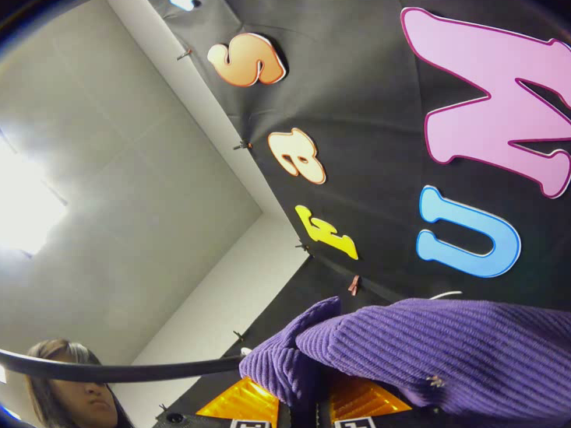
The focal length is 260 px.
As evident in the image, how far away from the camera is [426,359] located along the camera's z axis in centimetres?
5.8

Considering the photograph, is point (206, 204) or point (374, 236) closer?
point (374, 236)

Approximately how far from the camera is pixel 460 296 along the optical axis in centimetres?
64.9

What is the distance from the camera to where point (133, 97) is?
1536 mm

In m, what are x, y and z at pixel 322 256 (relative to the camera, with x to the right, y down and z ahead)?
(0.202, 0.258, 1.316)

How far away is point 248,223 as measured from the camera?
257.6 centimetres

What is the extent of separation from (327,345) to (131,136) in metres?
2.108

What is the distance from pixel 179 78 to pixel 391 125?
5.883ft

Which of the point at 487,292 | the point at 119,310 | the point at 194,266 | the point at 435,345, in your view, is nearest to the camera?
the point at 435,345

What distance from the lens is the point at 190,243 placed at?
83.84 inches

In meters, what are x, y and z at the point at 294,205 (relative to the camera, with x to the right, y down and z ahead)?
(0.037, -0.041, 1.087)

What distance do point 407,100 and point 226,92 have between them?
607 millimetres

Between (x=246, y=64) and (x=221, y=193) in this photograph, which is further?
(x=221, y=193)

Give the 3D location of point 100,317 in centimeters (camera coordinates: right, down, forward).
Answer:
(-160.8, 93.9, 150.9)

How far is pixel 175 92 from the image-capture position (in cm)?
176.8

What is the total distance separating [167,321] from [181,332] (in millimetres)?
276

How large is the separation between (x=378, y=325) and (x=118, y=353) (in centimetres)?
268.3

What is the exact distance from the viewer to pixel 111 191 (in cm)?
156.0

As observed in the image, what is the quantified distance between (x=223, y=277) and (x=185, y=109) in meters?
1.755

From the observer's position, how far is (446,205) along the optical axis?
1.530 ft

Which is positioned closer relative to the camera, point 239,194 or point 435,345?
point 435,345

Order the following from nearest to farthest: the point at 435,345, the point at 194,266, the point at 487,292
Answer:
the point at 435,345 < the point at 487,292 < the point at 194,266

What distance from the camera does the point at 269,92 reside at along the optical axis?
1.982ft
